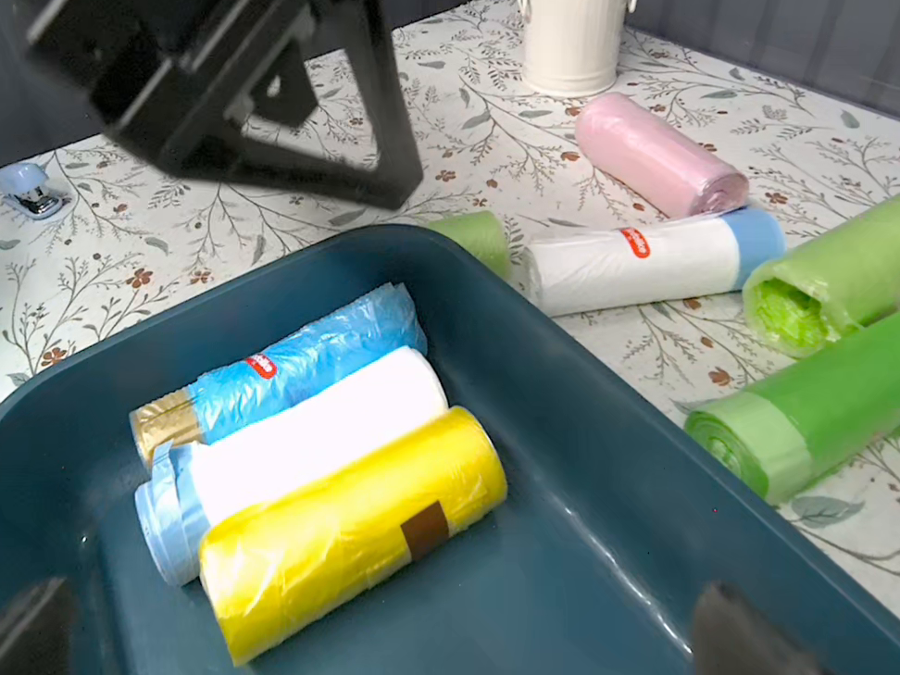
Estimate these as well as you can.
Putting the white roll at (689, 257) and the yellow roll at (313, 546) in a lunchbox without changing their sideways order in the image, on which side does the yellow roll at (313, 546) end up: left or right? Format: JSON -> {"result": "left"}
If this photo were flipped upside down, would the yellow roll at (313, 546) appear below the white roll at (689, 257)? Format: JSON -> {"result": "no"}
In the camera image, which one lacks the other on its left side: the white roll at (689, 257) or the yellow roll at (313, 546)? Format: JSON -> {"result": "the yellow roll"}
